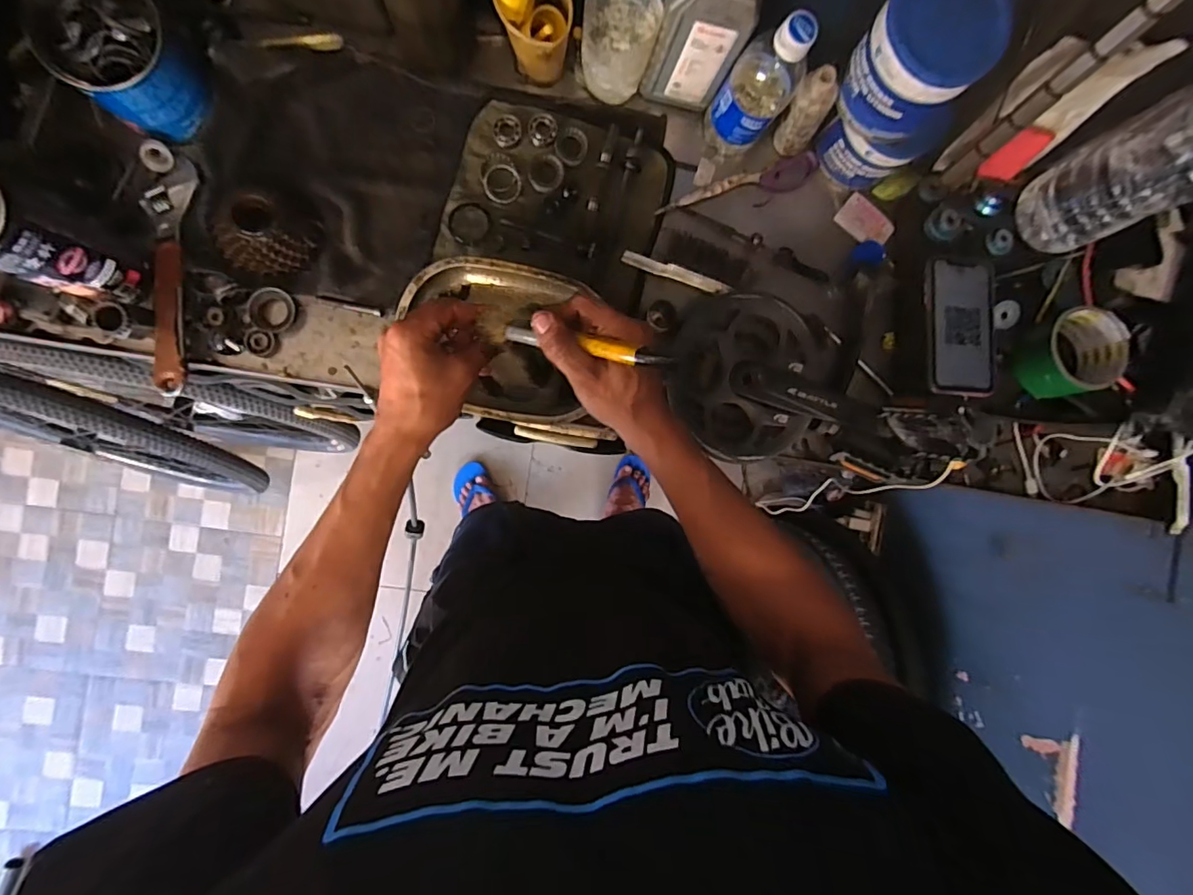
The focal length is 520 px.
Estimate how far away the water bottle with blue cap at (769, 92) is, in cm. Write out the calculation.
Edges: (807, 10), (714, 156)
Physical span parallel to the image plane: about 17.1 cm
Span in the image = sqrt((807 - 714)^2 + (156 - 10)^2) = 173 px
Depth = focal length * physical span / span in the image = 520 * 17.1 / 173 = 51.4 cm
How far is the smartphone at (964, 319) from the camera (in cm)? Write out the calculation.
Edges: (959, 262), (962, 396)
Physical span parallel to the image plane: about 14.6 cm
Span in the image = sqrt((962 - 959)^2 + (396 - 262)^2) = 134 px
Depth = focal length * physical span / span in the image = 520 * 14.6 / 134 = 56.7 cm
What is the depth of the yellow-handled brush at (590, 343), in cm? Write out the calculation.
Edges: (480, 320), (664, 365)
Physical span parallel to the image plane: about 14.7 cm
Span in the image = sqrt((664 - 480)^2 + (365 - 320)^2) = 189 px
Depth = focal length * physical span / span in the image = 520 * 14.7 / 189 = 40.4 cm
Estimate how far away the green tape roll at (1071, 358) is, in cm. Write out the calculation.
Edges: (1015, 358), (1129, 357)
Physical span parallel to the image plane: about 12.3 cm
Span in the image = sqrt((1129 - 1015)^2 + (358 - 357)^2) = 114 px
Depth = focal length * physical span / span in the image = 520 * 12.3 / 114 = 56.1 cm
